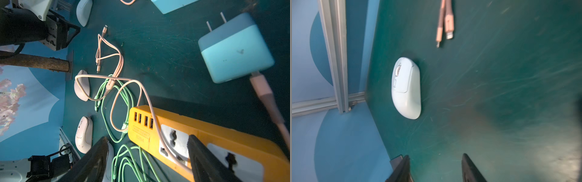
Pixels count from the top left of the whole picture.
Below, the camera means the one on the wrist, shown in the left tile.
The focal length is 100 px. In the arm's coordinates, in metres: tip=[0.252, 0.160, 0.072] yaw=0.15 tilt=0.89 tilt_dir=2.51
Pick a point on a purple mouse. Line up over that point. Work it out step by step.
Purple mouse: pixel (111, 156)
Spot straight below the gripper: (165, 133)
Gap right in the picture ≈ -0.160 m
Gap up in the picture ≈ -0.085 m
Picture right, in the arm's axes = (cos(yaw), sin(yaw)) = (cos(0.15), sin(0.15)) = (0.989, 0.149)
Picture up, in the arm's axes = (-sin(yaw), cos(yaw)) = (-0.149, 0.989)
Move = gap right × picture right + gap up × picture up = -0.160 × (0.989, 0.149) + (-0.085) × (-0.149, 0.989) = (-0.146, -0.108) m
Goal = tip + move = (0.252, 0.160) + (-0.146, -0.108) = (0.106, 0.052) m
Length of the move = √((-0.146)² + (-0.108)²) = 0.182 m
Lined up before the move (within 0.02 m)? 0.182 ≥ 0.02, so no
